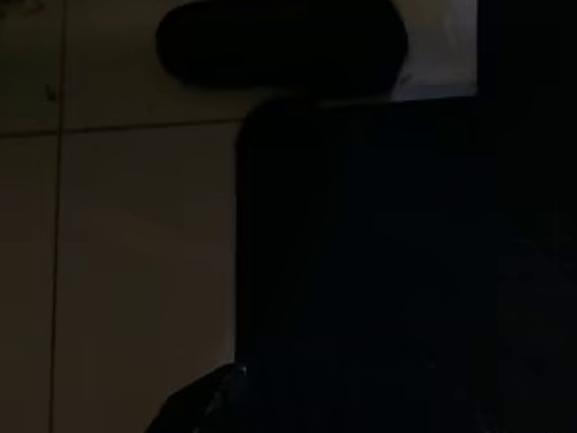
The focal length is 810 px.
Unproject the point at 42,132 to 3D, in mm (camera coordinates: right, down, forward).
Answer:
(-228, -75, 787)

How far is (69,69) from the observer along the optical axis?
78.5cm

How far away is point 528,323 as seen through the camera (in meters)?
0.61

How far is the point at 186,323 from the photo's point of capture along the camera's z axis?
0.71 metres

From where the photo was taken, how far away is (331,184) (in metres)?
0.68

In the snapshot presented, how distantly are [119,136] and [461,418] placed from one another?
1.302 feet

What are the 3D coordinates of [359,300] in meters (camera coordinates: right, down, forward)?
(0.058, 0.070, 0.653)

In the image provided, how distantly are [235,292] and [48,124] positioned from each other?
0.817ft

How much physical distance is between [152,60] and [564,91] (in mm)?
363

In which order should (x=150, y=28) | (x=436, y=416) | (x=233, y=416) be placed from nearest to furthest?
(x=233, y=416), (x=436, y=416), (x=150, y=28)

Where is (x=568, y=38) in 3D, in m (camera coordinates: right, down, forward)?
(0.221, -0.141, 0.632)

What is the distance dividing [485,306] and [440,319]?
0.124 feet

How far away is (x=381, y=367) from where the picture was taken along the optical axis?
25.09 inches

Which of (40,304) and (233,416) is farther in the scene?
(40,304)

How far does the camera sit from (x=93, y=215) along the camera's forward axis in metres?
0.76

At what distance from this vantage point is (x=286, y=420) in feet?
2.16

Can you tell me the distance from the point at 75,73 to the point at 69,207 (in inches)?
4.91

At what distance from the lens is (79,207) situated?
762 millimetres

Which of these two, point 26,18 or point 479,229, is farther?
point 26,18

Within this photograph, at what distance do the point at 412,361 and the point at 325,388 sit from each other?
7.7cm

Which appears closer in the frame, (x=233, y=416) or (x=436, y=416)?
(x=233, y=416)

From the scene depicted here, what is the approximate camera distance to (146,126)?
0.75 meters

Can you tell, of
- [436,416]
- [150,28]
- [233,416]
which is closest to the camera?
[233,416]
